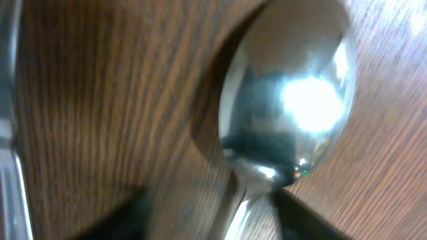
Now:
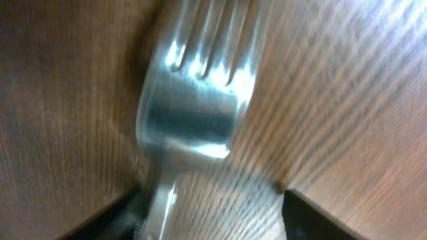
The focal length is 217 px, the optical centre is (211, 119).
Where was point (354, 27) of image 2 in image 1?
out of view
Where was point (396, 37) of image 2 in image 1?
out of view
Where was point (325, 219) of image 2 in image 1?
on the gripper
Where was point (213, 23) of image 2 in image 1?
out of view
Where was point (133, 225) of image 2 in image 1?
on the gripper
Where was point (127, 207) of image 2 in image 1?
on the gripper
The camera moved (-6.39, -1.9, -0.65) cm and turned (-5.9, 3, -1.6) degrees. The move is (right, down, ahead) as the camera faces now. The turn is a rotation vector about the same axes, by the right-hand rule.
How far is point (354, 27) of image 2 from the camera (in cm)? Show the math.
Match in image 1: out of view, so can't triangulate
Depth ≈ 6.4 cm
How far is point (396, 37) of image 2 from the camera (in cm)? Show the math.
Match in image 1: out of view, so can't triangulate
Depth ≈ 6.6 cm
